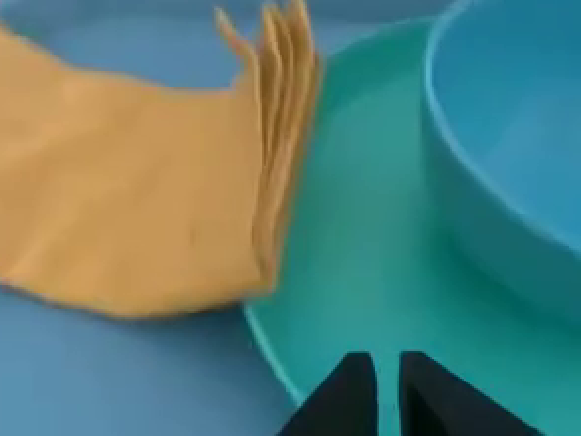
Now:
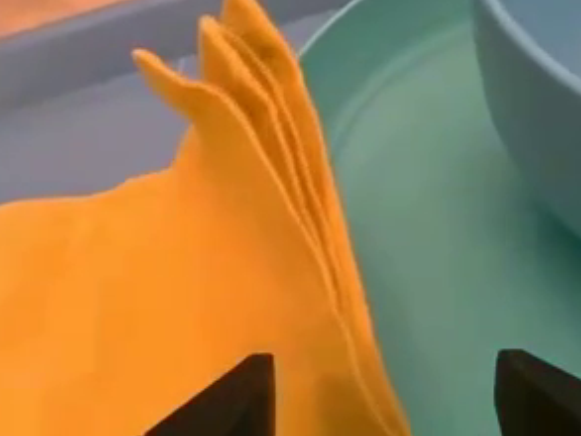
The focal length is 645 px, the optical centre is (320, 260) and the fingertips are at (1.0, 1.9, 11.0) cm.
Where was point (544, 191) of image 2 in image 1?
[444, 220]
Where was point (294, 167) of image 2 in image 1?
[275, 113]
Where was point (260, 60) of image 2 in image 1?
[291, 41]
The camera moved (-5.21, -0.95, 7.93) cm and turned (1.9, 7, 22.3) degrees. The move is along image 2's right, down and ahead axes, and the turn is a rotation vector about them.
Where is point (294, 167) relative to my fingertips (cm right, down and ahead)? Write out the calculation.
Match in image 1: (275, 113)
Lens distortion: small
With the camera's turn undone = (275, 113) rotated by (-1.9, -7, -22.3) degrees = (148, 176)
Parallax in x = 148 − 294 = -146 px
Pixels from centre = 148 − 320 = -172 px
Depth = (focal length × move right − pixels from centre × move ahead) / parallax = (645 × (-5.21) − (-172) × 7.93) / (-146) = (-3360.45 − (-1363.96)) / (-146) = -1996.49 / (-146) = 13.7 cm
Right of the camera = (x − centre x) × depth / focal length = (294 − 320) × 13.7 / 645 = -0.6 cm
Down from the camera = (y − centre y) × depth / focal length = (167 − 260) × 13.7 / 645 = -2.0 cm
From the fingertips = (right, down, depth) − fingertips = (-0.6, -2.0, 13.7) − (1.0, 1.9, 11.0) = (-1.6, -3.9, 2.7) cm
Is that point where the fingertips would close? no
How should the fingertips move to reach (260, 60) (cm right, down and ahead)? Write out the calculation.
Match in image 1: (291, 41)
Lens distortion: small
With the camera's turn undone = (291, 41) rotated by (-1.9, -7, -22.3) degrees = (136, 103)
Parallax in x = 136 − 260 = -124 px
Pixels from centre = 136 − 320 = -184 px
Depth = (focal length × move right − pixels from centre × move ahead) / parallax = (645 × (-5.21) − (-184) × 7.93) / (-124) = (-3360.45 − (-1459.12)) / (-124) = -1901.33 / (-124) = 15.3 cm
Right of the camera = (x − centre x) × depth / focal length = (260 − 320) × 15.3 / 645 = -1.4 cm
Down from the camera = (y − centre y) × depth / focal length = (60 − 260) × 15.3 / 645 = -4.7 cm
From the fingertips = (right, down, depth) − fingertips = (-1.4, -4.7, 15.3) − (1.0, 1.9, 11.0) = (-2.4, -6.6, 4.3) cm
Is that point where the fingertips would close? no
